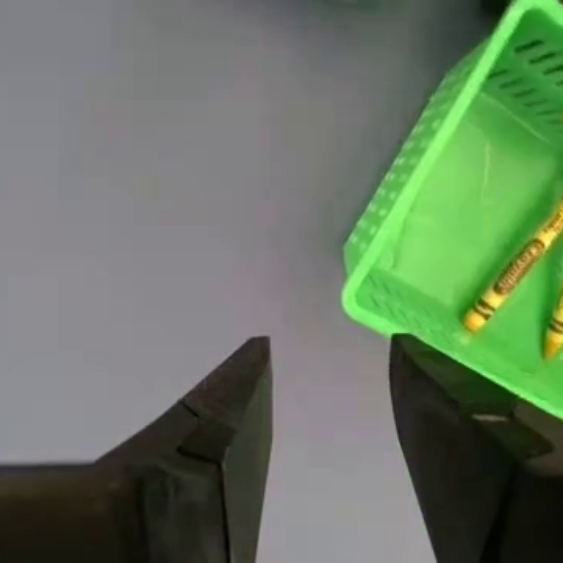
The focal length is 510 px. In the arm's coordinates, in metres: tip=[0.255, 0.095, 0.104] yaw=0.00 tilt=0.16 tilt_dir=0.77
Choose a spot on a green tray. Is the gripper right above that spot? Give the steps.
Green tray: pixel (534, 235)
Going straight down, the gripper lands at: (278, 261)
Gap right in the picture ≈ 0.109 m
Gap up in the picture ≈ 0.011 m
Picture right, in the arm's axes = (cos(yaw), sin(yaw)) = (cos(0.00), sin(0.00)) = (1.000, 0.000)
Picture up, in the arm's axes = (-sin(yaw), cos(yaw)) = (0.000, 1.000)
Move = gap right × picture right + gap up × picture up = 0.109 × (1.000, 0.000) + 0.011 × (0.000, 1.000) = (0.109, 0.011) m
Goal = tip + move = (0.255, 0.095) + (0.109, 0.011) = (0.364, 0.106) m
Distance to move = √(0.109² + 0.011²) = 0.110 m
Lined up (within 0.02 m)? 0.110 ≥ 0.02, so no
